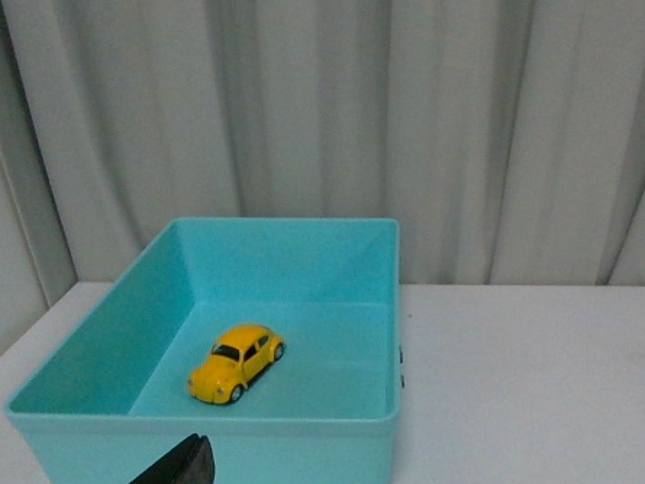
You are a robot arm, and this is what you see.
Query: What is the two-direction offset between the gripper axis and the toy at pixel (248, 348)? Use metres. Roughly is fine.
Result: You'd move 0.13 m to the left and 0.20 m down.
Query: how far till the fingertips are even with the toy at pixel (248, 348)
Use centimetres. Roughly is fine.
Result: 34 cm in the pointing direction.
